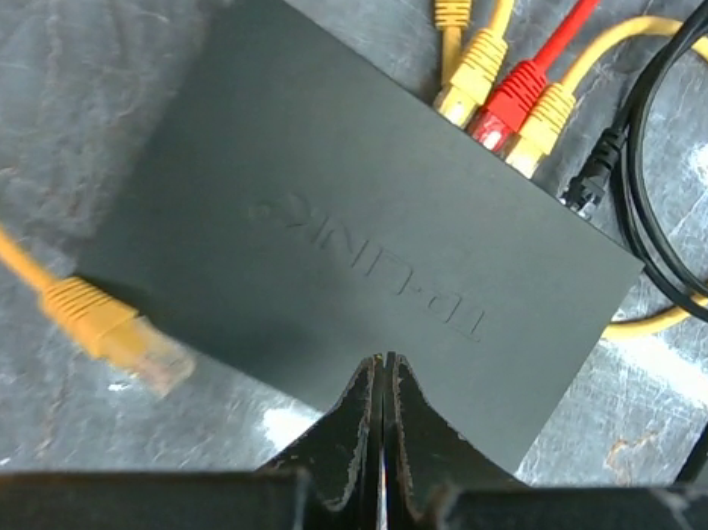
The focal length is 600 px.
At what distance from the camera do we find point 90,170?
0.623 ft

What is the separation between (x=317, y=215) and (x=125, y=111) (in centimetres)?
6.9

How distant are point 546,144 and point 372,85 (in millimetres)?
62

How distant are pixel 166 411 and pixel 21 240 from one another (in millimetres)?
70

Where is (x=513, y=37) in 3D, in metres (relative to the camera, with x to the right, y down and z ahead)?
(0.058, -0.083, 0.218)

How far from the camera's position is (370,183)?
0.182 metres

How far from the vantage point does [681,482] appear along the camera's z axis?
26.3 cm

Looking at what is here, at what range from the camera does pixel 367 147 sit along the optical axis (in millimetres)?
180

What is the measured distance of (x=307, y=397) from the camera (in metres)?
0.184

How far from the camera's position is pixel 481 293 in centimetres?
19.3

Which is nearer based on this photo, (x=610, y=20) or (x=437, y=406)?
(x=437, y=406)

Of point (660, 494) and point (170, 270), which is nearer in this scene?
point (660, 494)

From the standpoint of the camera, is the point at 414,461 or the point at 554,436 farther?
the point at 554,436

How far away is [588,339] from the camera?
20.4 cm

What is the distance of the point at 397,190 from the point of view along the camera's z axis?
18.4 centimetres

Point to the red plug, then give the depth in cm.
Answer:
(507,100), 19.4 cm

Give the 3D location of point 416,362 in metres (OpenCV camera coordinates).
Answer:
(0.020, 0.032, 0.191)
